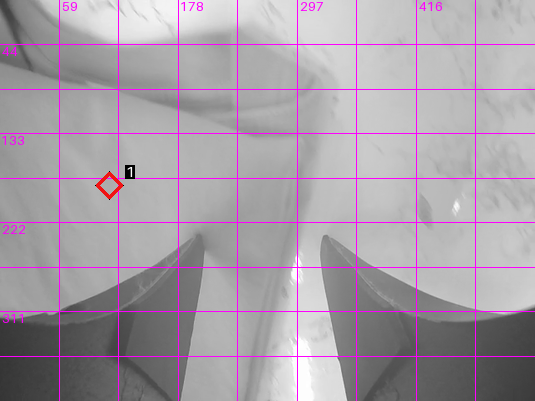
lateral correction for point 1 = left
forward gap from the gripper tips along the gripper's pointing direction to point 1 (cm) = 3.2
